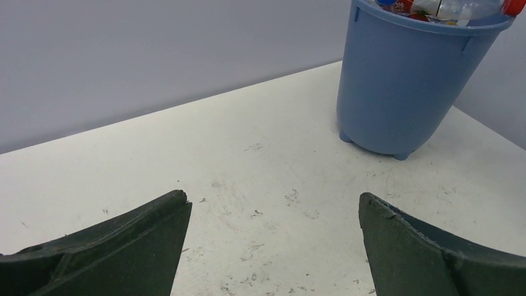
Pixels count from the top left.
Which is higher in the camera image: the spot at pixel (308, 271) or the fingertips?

the fingertips

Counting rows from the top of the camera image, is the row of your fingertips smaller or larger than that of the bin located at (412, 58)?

larger

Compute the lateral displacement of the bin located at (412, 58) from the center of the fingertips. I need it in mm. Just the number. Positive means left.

-186

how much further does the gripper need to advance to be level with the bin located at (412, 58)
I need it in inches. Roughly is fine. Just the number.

12

